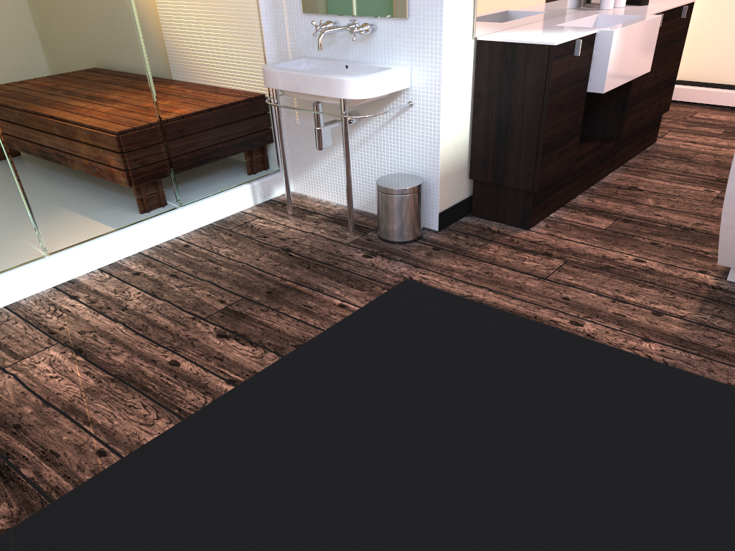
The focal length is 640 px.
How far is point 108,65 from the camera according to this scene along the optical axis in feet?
8.68

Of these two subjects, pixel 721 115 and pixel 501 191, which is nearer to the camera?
pixel 501 191

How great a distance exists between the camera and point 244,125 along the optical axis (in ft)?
10.8

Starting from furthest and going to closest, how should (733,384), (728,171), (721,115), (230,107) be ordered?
(721,115) → (728,171) → (230,107) → (733,384)

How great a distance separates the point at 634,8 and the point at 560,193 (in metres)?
1.18

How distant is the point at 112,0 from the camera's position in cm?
258

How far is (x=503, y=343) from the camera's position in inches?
34.0

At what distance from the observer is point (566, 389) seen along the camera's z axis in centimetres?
78

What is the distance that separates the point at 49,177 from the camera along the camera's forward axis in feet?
8.52

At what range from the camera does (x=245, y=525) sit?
62 centimetres

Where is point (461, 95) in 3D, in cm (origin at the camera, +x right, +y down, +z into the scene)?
(43, -93, 288)

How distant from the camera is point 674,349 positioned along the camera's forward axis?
2180 millimetres

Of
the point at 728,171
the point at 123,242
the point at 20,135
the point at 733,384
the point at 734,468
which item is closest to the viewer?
the point at 734,468

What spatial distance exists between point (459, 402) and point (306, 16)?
2737 mm

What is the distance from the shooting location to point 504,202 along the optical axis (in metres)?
3.09

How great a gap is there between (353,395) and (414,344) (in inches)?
5.3

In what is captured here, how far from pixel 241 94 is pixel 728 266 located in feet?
7.74

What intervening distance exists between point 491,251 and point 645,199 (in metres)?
1.07

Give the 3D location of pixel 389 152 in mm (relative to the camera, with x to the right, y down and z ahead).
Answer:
(106, -718, 3074)

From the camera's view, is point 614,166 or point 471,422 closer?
point 471,422

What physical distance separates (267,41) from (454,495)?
10.0ft

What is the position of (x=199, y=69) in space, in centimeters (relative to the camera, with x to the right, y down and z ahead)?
(-79, -109, 299)
